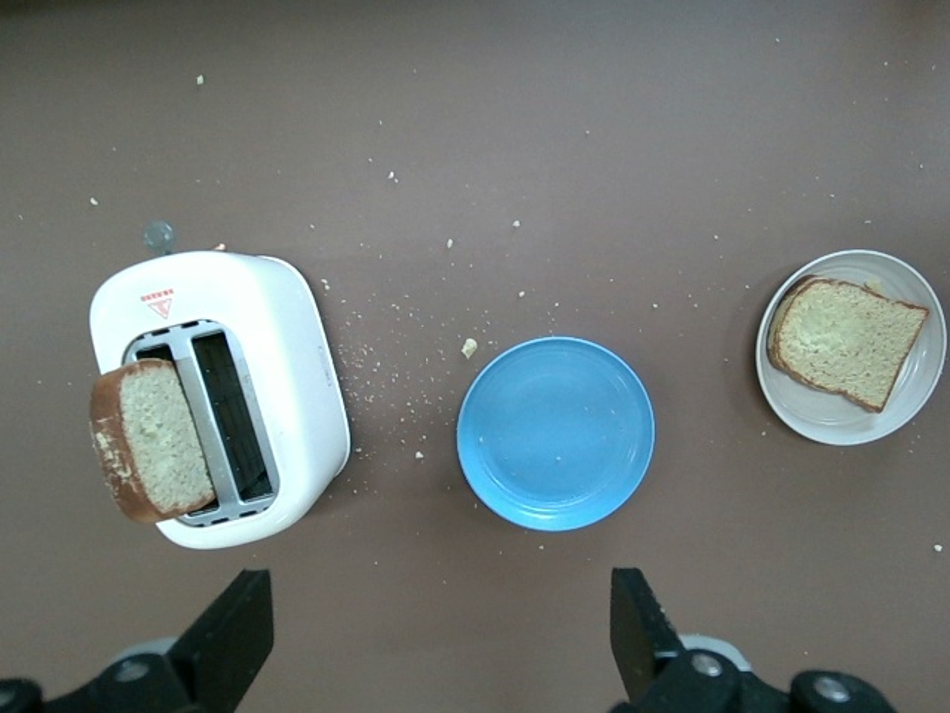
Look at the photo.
Estimate the left/right move needed to align the gripper with the toaster at <282, 342>. Measure in cm.
Answer: Left by 13.9 cm.
In the tool frame, what's the up-or-down component of the offset to the toaster at <282, 342> from the tool axis (cm)?
Answer: Up by 5.4 cm.
